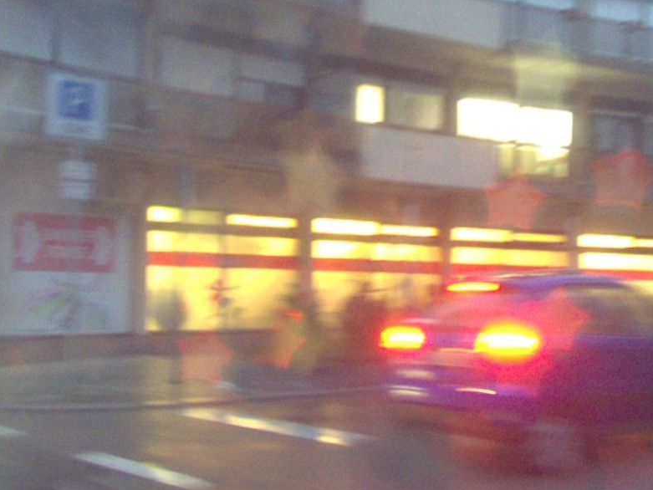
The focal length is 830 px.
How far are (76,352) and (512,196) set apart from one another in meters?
10.0

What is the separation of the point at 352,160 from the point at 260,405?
7.10 metres

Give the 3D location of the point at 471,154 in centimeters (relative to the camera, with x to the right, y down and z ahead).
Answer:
(312, -189, 1835)

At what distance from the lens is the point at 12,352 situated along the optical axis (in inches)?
542

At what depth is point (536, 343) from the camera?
19.8 feet

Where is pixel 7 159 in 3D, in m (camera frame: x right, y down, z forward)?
(-5.44, -1.42, 13.91)

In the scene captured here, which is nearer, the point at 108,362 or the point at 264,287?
the point at 108,362

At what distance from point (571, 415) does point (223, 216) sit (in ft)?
37.9

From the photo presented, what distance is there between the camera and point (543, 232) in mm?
21686

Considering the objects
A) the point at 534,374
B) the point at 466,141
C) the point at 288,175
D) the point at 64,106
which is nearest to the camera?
the point at 534,374

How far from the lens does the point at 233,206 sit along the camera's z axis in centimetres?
1713

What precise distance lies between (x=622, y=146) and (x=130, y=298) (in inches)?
560

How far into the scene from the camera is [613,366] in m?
6.47

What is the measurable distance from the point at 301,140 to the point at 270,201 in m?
1.46

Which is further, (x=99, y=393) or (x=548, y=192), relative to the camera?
(x=548, y=192)

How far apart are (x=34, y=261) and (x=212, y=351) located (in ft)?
13.3

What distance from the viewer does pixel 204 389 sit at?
38.9 ft

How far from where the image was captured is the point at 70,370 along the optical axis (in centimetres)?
1418

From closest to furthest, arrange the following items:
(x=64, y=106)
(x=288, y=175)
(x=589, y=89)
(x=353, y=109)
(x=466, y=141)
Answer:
1. (x=64, y=106)
2. (x=288, y=175)
3. (x=353, y=109)
4. (x=466, y=141)
5. (x=589, y=89)

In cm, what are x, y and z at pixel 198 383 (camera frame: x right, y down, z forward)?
(-193, 203, 1245)

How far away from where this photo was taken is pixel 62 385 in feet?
40.7

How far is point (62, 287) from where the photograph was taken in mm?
14599

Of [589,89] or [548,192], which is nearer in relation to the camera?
[548,192]
